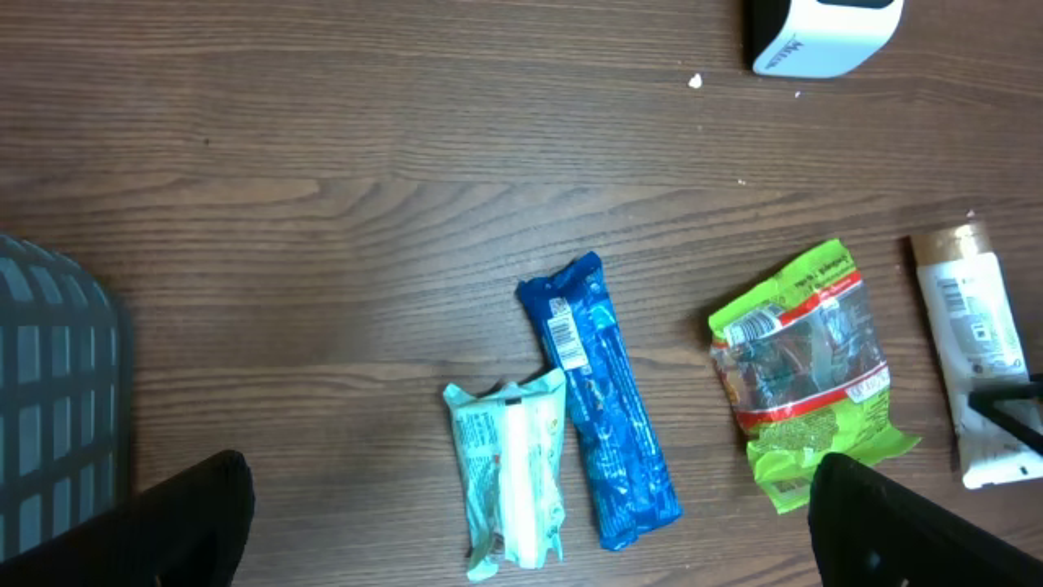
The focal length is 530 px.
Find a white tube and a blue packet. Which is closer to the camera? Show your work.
White tube: at (957, 263), depth ≈ 39.4 cm
Blue packet: at (566, 302), depth ≈ 35.2 cm
Depths: 35.2 < 39.4
Closer to the camera: blue packet
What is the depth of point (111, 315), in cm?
28.5
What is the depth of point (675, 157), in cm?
40.1
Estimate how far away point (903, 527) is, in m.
0.069
